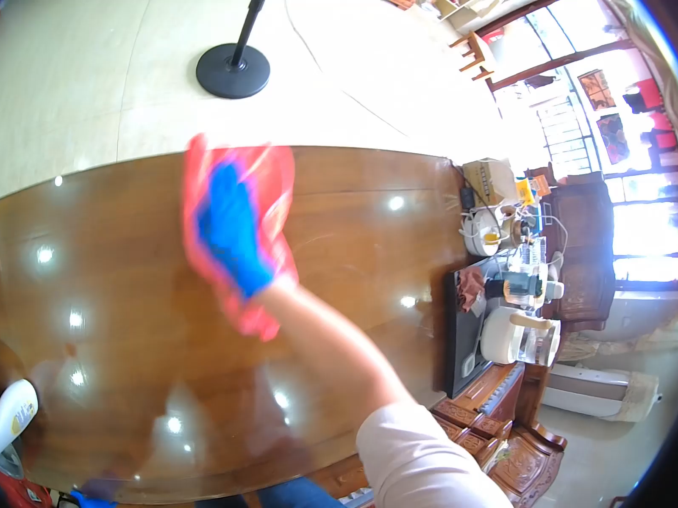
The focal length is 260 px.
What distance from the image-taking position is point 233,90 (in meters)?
0.825

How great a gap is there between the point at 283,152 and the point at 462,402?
1.515 metres

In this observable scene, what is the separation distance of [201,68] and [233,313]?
39.65 inches

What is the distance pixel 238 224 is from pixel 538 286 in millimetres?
760

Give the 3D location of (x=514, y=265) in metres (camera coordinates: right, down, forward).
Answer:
(0.639, 0.044, 0.791)

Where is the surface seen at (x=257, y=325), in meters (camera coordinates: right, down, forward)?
(-0.125, 0.112, 0.378)

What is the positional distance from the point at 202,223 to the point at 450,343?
610mm

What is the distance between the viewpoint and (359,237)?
47.3 cm

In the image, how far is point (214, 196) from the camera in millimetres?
339

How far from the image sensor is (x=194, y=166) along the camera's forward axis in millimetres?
315

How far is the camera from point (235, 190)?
35.8 cm

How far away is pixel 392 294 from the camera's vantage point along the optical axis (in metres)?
0.536

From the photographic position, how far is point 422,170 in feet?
1.899

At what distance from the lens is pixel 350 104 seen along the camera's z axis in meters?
0.795

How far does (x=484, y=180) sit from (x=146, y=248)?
2.555 feet

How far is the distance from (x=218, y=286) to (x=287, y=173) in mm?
205

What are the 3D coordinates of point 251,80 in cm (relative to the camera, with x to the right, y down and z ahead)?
(-34.1, -70.7, 84.6)

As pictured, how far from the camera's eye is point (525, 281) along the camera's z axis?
62.6 centimetres
